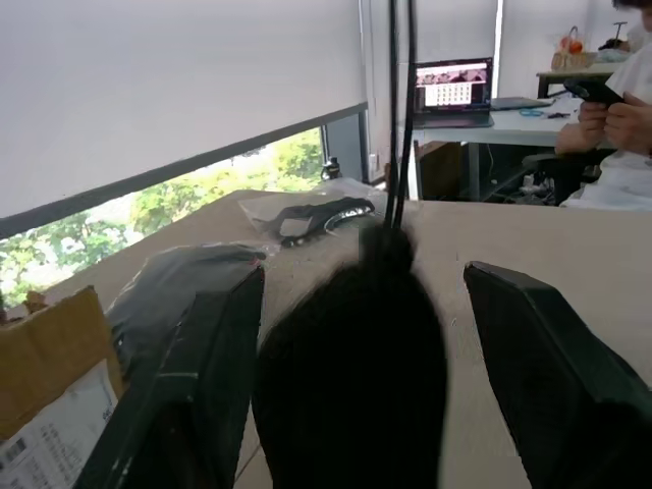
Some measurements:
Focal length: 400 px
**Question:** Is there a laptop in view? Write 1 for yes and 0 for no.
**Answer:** 1

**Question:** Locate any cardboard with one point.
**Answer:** (51, 429)

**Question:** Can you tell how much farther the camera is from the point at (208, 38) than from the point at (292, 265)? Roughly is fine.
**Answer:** 33 cm

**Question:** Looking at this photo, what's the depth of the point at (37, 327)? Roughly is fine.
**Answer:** 19 cm

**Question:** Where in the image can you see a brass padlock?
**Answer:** I don't see a brass padlock.

